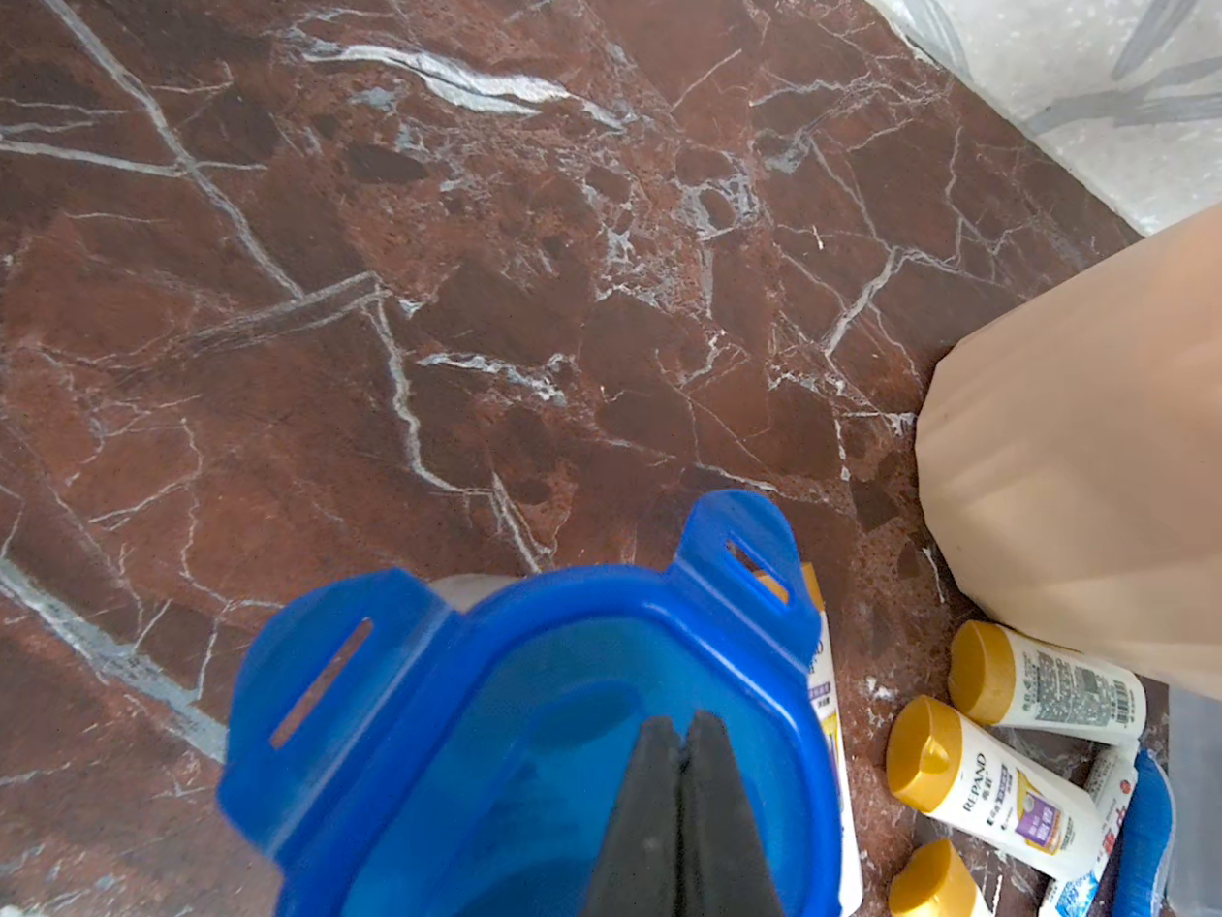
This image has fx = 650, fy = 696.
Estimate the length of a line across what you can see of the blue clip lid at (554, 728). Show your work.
True size ≈ 9.0 cm
Opposite edges: (230, 732), (819, 725)
Apparent size = √((819 − 230)² + (732 − 725)²) = 589 px
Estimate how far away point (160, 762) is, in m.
0.185
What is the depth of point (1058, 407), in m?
0.253
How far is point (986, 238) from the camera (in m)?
0.400
